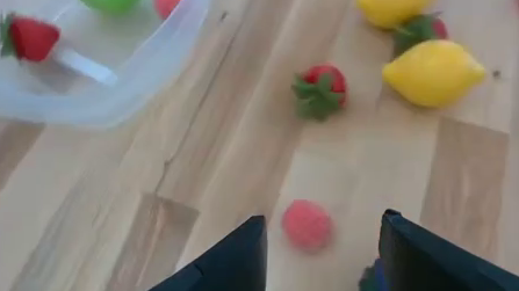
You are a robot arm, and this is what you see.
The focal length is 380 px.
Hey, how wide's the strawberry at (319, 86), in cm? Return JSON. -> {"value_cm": 3.3}
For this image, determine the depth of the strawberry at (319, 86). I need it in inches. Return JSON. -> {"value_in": 9.4}
